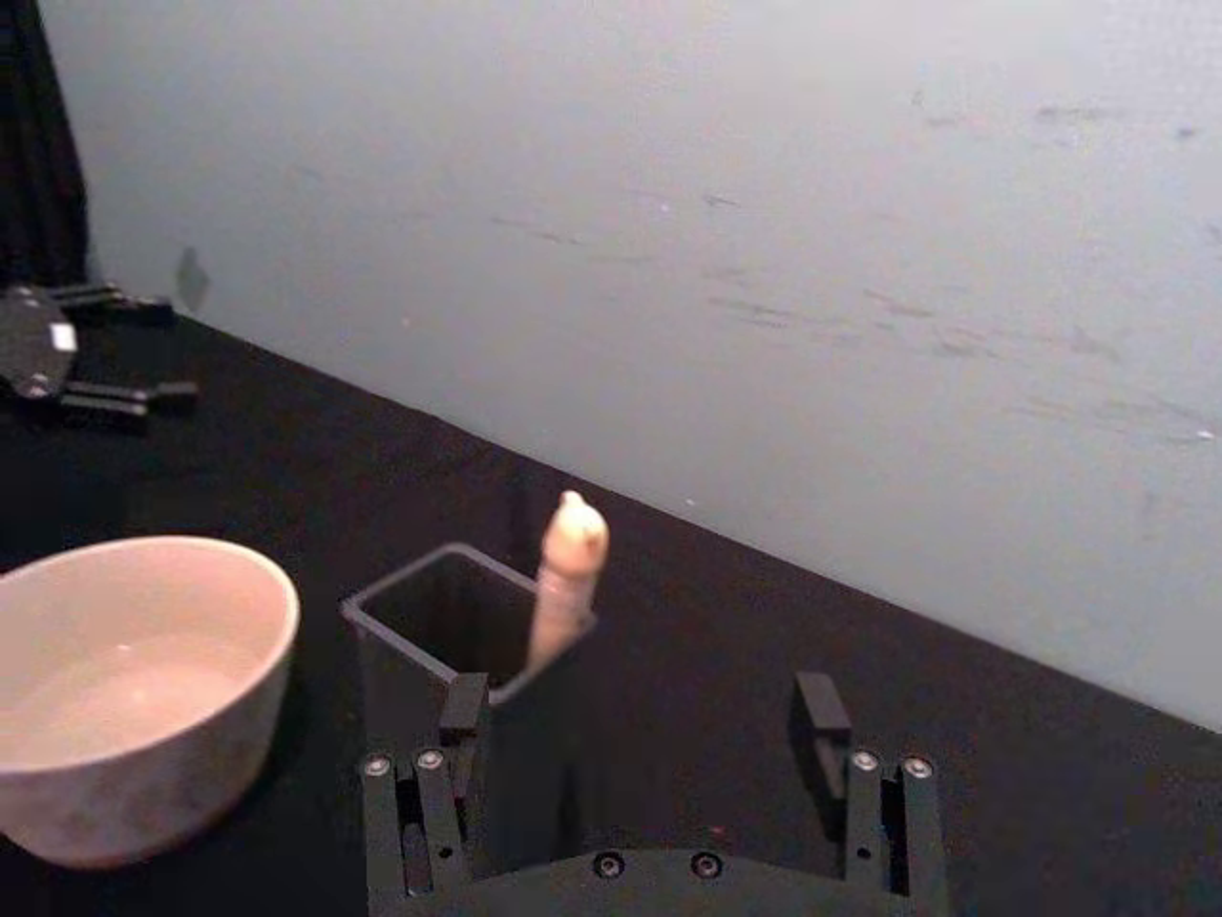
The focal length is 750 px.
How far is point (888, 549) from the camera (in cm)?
47.1
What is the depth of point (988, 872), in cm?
31.2
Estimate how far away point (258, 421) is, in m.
0.619
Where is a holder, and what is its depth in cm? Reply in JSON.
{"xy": [430, 633], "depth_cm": 26.4}
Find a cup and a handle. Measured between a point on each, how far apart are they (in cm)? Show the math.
Cup: at (174, 767), depth ≈ 25.1 cm
Handle: at (568, 583), depth ≈ 21.5 cm
Gap in the image plane ≈ 15.1 cm
Depth gap = 25.1 - 21.5 = 3.6 cm
Straight-line distance = sqrt(gap in the image plane^2 + depth gap^2) = sqrt(15.1^2 + 3.6^2) = 15.5 cm
